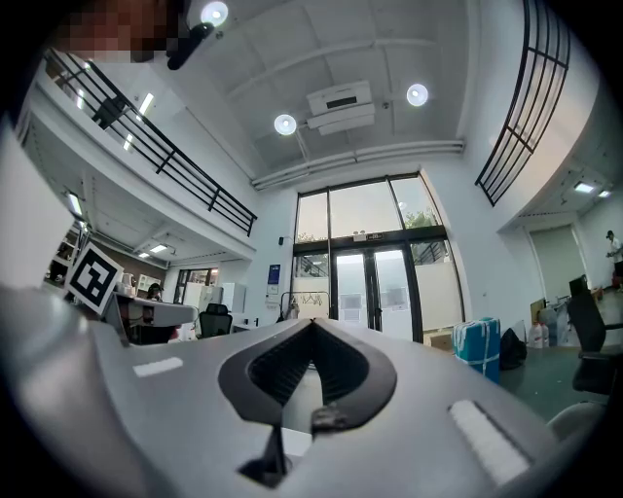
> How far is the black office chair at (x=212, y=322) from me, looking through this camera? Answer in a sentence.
I'd estimate 1.77 m.
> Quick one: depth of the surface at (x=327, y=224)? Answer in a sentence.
It's about 3.41 m away.
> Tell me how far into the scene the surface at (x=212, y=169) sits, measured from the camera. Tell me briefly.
Close to 2.71 m.
